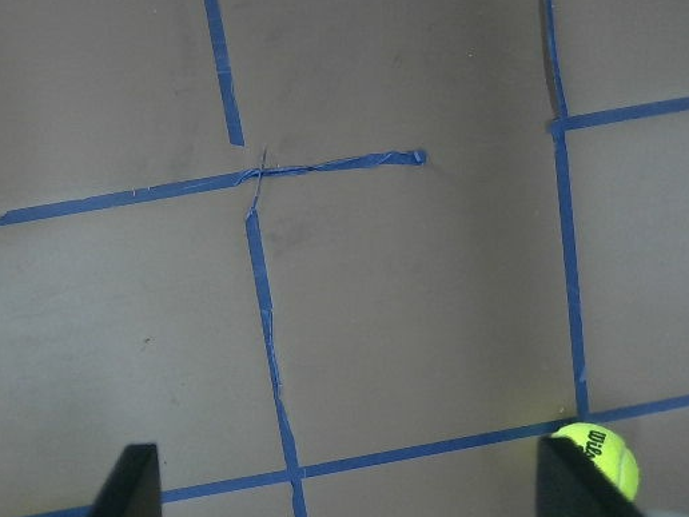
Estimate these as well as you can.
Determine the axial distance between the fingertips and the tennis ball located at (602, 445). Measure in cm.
28.0cm
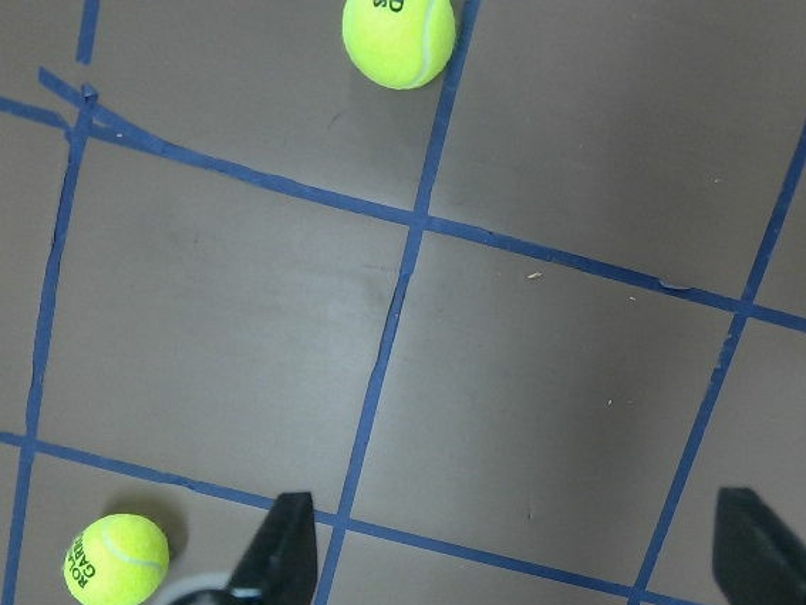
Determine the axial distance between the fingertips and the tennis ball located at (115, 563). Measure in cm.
25.9cm
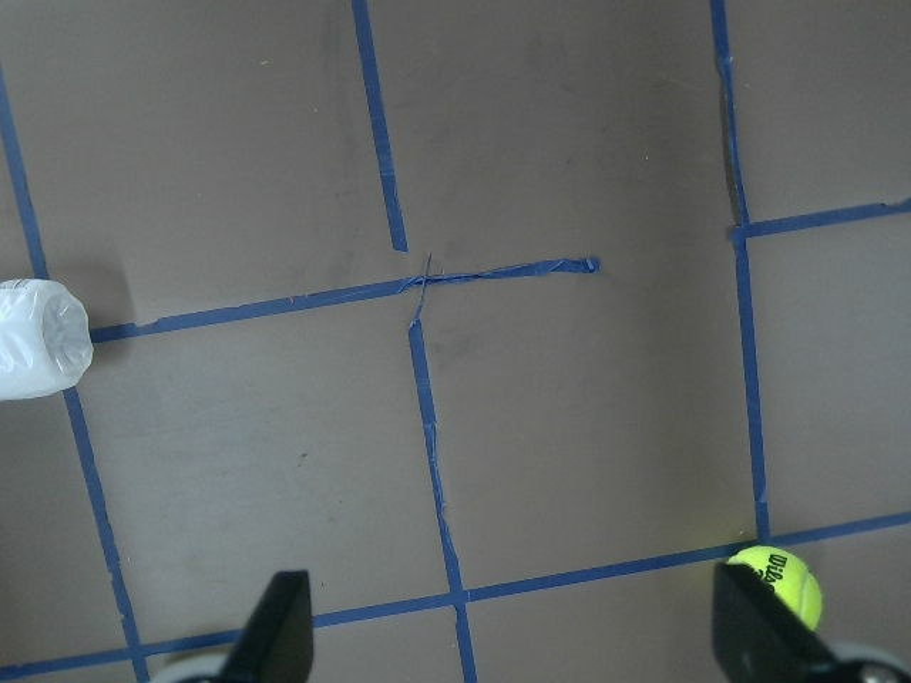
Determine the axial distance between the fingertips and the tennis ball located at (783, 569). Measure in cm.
28.4cm
